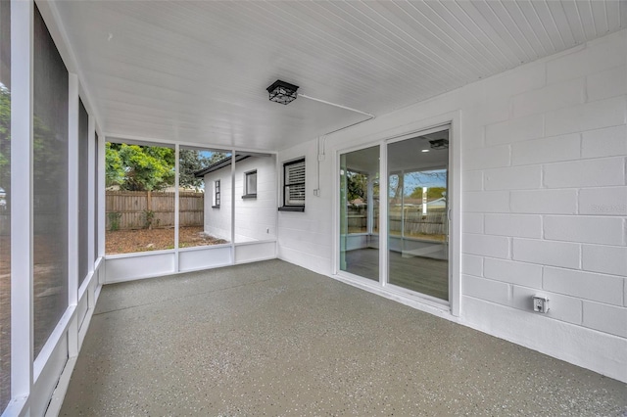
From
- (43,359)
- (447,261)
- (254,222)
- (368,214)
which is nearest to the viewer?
(43,359)

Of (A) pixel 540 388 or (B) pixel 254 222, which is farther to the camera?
(B) pixel 254 222

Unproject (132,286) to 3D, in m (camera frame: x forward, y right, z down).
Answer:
(4.20, -2.83, 1.22)

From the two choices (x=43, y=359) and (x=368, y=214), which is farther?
(x=368, y=214)

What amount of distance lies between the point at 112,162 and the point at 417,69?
15.9 ft

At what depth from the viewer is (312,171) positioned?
5148 millimetres

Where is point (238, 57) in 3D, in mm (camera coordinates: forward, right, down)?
(2236, -624, -1261)

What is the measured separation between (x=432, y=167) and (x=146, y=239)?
492cm

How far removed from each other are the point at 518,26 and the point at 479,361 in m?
2.58

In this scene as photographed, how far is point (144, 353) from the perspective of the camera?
2.30 metres

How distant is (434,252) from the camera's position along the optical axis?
12.6 feet

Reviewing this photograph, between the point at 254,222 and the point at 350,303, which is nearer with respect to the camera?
the point at 350,303

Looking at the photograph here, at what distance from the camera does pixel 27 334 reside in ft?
4.27

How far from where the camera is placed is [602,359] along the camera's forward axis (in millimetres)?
2033

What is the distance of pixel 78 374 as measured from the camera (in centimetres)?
202

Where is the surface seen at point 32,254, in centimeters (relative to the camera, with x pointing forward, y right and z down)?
(135, -142, 23)

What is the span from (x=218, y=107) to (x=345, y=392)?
3259mm

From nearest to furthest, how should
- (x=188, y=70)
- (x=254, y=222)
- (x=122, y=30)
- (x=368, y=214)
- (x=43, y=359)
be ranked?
1. (x=43, y=359)
2. (x=122, y=30)
3. (x=188, y=70)
4. (x=368, y=214)
5. (x=254, y=222)

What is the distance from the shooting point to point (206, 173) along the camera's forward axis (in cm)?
758

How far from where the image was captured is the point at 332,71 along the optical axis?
251 cm

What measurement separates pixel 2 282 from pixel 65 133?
1528 mm

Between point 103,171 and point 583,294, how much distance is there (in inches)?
236

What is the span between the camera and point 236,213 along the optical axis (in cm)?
728
